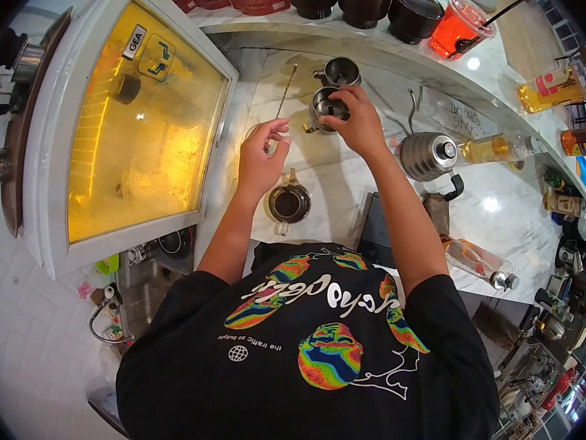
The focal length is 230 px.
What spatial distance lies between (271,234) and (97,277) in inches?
29.84

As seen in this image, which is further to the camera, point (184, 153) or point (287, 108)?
point (287, 108)

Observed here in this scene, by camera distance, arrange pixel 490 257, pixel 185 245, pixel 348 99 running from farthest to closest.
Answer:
1. pixel 185 245
2. pixel 490 257
3. pixel 348 99

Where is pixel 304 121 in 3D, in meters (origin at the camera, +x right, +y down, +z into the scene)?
(0.031, -0.262, 0.560)

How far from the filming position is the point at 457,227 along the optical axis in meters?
0.538

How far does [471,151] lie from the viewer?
1.561 ft

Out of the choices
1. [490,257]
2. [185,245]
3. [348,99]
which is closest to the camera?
[348,99]

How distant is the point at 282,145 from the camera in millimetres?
373

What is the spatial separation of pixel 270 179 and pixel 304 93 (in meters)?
0.324

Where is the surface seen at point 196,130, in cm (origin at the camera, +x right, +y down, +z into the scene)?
(-22.0, -20.6, 45.4)

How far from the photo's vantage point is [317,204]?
0.583m

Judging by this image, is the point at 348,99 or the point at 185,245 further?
the point at 185,245

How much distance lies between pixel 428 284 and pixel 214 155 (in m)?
0.577

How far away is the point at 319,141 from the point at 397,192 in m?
0.289

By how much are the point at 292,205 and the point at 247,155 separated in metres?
0.237

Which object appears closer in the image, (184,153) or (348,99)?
(348,99)

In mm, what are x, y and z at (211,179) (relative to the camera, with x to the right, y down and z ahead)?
(-226, -113, 590)

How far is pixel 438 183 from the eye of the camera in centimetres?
53.4

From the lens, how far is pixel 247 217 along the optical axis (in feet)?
1.281

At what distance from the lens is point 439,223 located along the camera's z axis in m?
0.503

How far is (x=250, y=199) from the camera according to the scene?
37.9 centimetres

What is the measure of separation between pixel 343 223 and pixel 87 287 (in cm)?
100.5

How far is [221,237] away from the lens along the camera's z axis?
0.384 meters
